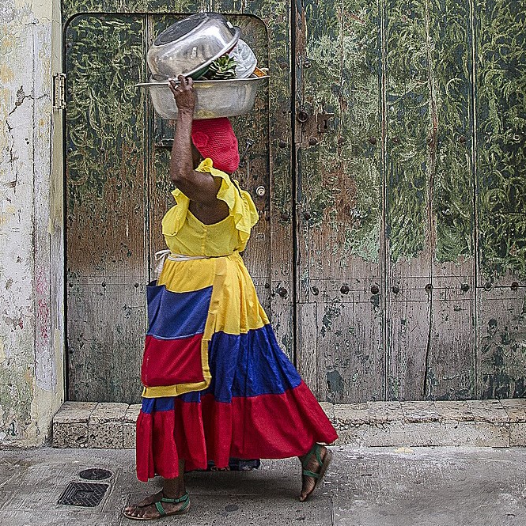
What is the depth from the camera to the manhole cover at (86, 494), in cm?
436.3
